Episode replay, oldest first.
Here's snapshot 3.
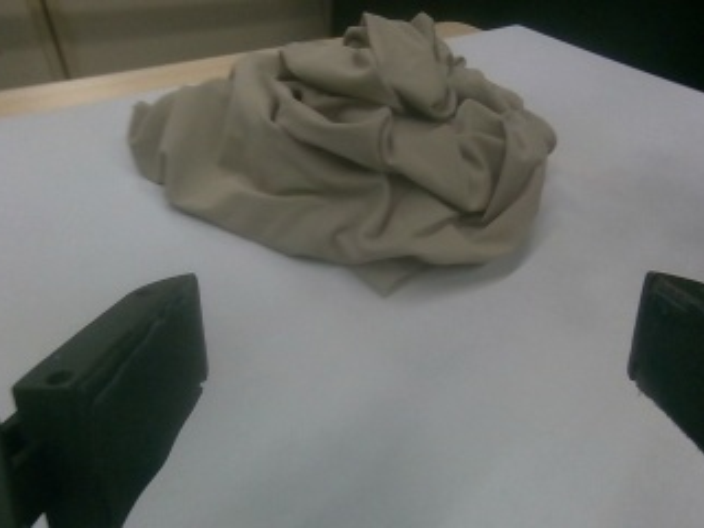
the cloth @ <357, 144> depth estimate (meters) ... 0.22
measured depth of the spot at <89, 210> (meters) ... 0.26
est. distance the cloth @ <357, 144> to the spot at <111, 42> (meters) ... 1.43
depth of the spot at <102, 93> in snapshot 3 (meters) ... 0.41
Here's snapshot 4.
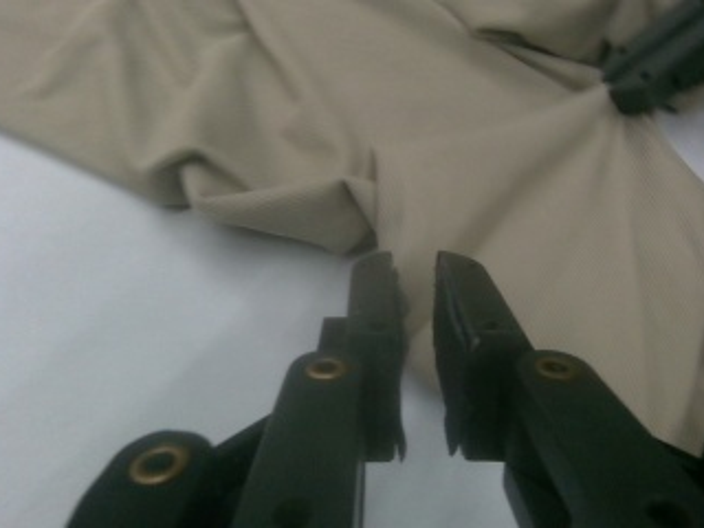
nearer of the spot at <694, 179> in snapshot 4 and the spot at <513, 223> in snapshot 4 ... spot at <513, 223> in snapshot 4
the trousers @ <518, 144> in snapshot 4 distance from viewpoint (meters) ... 0.15
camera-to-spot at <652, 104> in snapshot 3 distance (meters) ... 0.45
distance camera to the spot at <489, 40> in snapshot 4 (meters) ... 0.18
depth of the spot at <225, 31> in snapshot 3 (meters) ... 1.58
